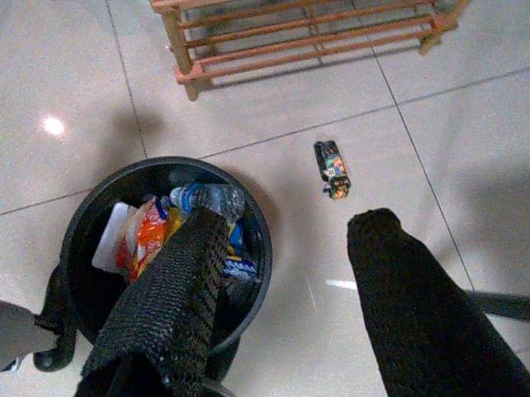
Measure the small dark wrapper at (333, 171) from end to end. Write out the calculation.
Physical size: about 12.0 cm
Endpoints: (326, 141), (339, 197)
Apparent size = sqrt((339 - 326)^2 + (197 - 141)^2) = 57 px
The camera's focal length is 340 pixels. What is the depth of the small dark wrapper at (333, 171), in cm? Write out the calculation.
Depth = focal length * physical size / apparent size = 340 * 12.0 / 57 = 71.6 cm
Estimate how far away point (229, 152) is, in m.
0.693
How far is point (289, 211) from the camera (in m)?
0.674
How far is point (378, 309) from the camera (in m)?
0.077
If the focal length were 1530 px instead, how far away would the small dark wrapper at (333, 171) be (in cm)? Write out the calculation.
Depth = focal length * physical size / apparent size = 1530 * 12.0 / 57 = 322.1 cm
